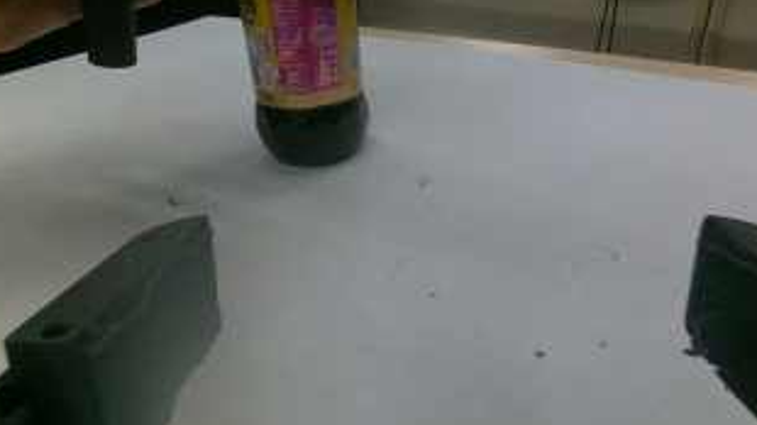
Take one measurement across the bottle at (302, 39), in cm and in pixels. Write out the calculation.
True size ~ 5.6 cm
Opposite edges: (248, 44), (358, 34)
Size in pixels = sqrt((358 - 248)**2 + (44 - 34)**2) = 110 px
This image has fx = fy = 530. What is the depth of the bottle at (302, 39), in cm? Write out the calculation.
Distance from the camera = focal length * true size / size in pixels = 530 * 5.6 / 110 = 27.0 cm
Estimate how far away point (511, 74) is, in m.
0.417
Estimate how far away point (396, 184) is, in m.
0.279
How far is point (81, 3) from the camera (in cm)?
26.0
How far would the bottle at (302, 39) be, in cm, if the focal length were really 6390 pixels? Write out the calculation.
Distance from the camera = focal length * true size / size in pixels = 6390 * 5.6 / 110 = 325.3 cm
